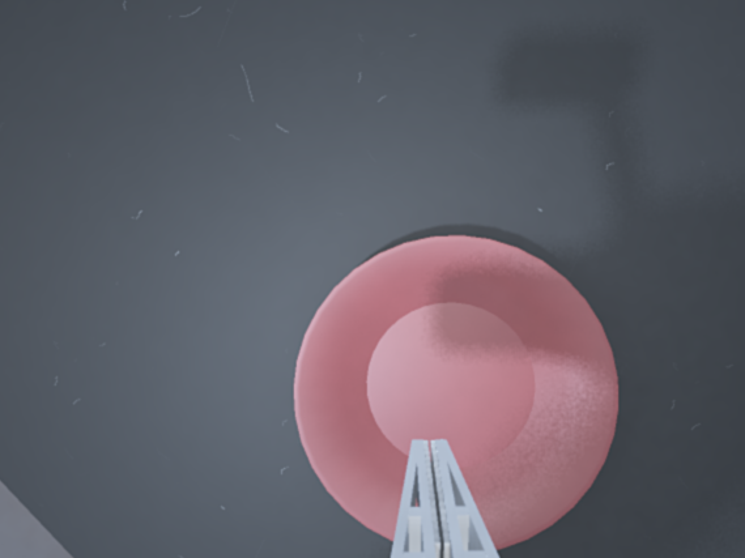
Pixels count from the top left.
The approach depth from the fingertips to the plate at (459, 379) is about 7.9 centimetres.
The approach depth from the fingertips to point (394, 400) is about 7.8 centimetres.
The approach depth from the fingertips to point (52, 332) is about 10.0 centimetres.
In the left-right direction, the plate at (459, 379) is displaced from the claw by 2.4 centimetres to the right.
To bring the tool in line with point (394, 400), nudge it left.
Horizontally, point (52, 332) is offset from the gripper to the left.
